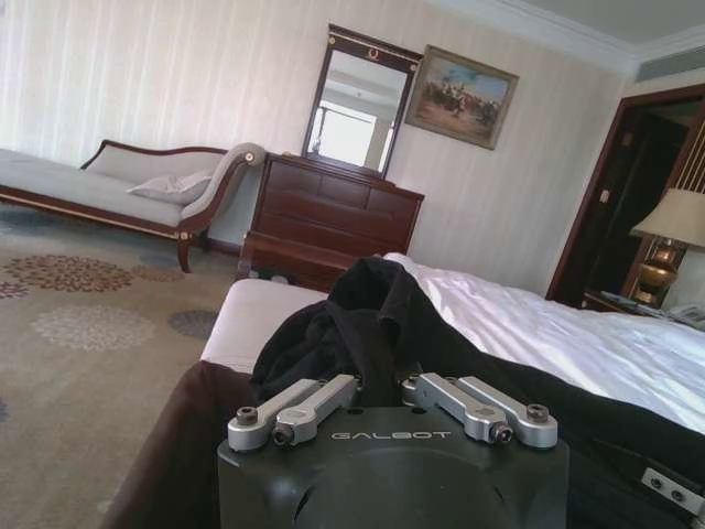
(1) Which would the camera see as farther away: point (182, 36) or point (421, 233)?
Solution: point (421, 233)
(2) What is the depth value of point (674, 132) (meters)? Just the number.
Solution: 3.51
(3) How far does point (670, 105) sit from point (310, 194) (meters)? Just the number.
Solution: 2.76
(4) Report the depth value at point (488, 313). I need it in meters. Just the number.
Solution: 1.26
